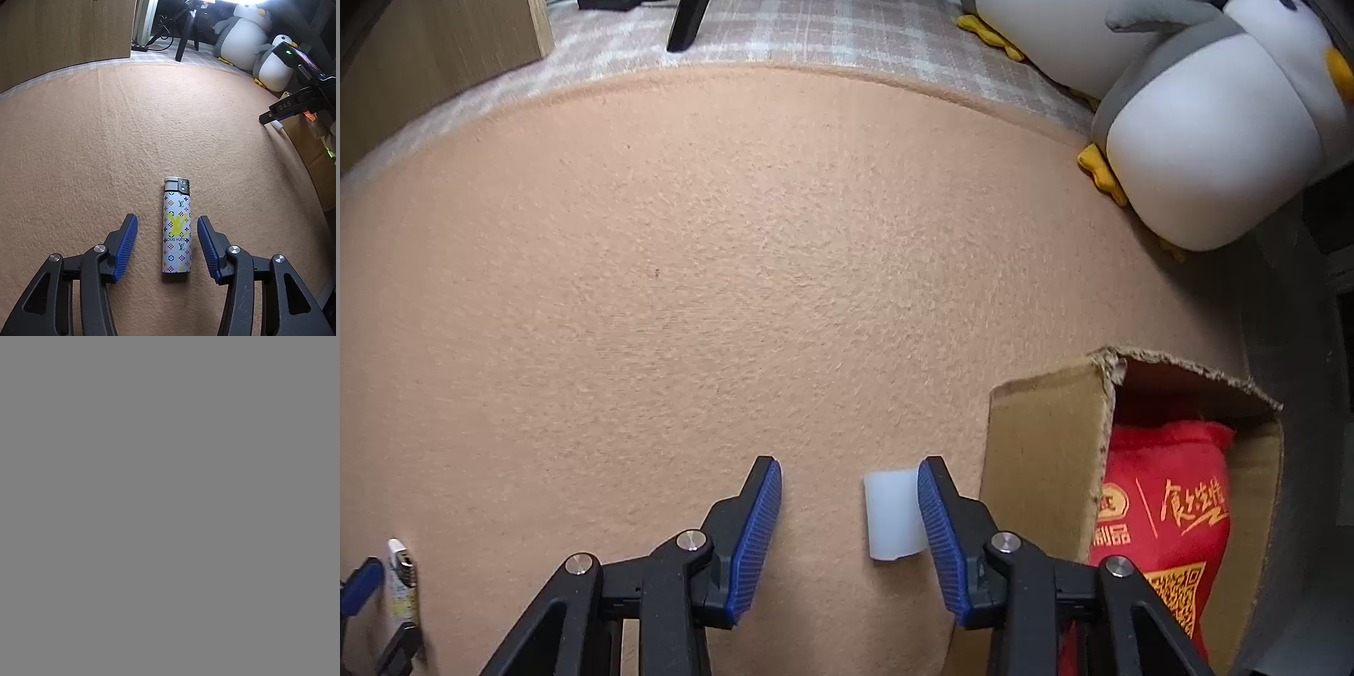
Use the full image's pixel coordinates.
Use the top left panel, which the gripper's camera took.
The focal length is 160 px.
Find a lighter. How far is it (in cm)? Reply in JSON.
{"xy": [177, 229], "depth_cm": 11.7}
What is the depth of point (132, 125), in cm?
17.4
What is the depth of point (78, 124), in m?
0.160
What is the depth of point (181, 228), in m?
0.117
